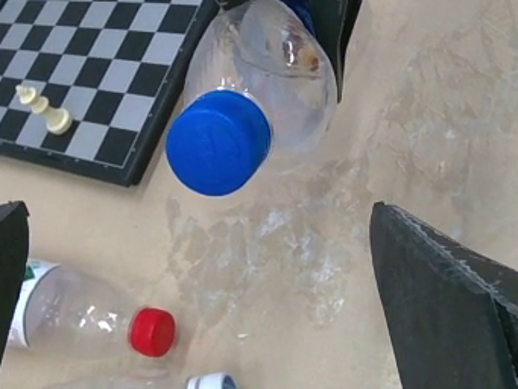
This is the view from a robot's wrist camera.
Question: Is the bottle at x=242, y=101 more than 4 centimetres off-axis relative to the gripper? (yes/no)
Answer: No

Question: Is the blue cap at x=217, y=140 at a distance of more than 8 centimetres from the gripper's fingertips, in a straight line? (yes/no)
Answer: No

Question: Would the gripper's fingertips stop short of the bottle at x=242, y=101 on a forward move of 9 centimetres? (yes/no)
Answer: No

